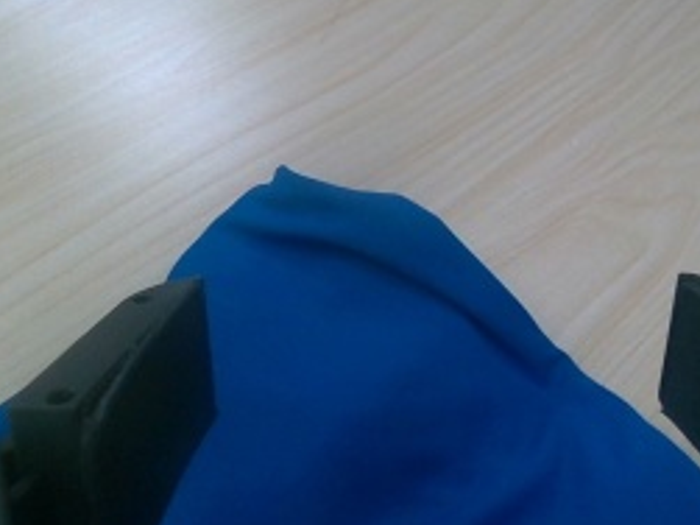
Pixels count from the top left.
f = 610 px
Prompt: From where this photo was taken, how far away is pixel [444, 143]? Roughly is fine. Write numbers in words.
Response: Nine inches

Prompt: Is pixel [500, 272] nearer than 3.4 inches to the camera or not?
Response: No

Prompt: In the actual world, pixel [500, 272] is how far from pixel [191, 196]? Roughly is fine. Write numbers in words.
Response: Five inches

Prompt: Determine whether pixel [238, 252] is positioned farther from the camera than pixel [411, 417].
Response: Yes

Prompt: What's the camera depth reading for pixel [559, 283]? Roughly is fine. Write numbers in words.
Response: Eight inches

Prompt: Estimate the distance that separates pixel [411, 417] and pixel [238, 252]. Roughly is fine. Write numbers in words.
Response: Three inches

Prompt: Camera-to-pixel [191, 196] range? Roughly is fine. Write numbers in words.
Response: Nine inches

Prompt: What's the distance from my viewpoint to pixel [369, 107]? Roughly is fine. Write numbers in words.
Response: Ten inches

